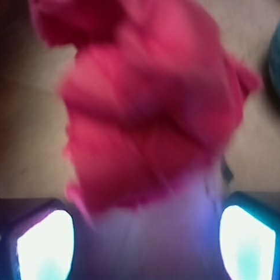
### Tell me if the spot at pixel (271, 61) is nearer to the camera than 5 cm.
Nope

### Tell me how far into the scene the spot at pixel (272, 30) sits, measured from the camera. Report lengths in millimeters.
Its depth is about 79 mm.

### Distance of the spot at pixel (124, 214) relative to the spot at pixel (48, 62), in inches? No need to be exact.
My estimate is 3 in.

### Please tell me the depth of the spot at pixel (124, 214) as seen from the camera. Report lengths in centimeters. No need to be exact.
The spot at pixel (124, 214) sits about 8 cm away.

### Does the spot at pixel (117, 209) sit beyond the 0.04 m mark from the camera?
Yep

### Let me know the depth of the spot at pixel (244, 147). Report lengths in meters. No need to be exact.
The spot at pixel (244, 147) sits about 0.08 m away.

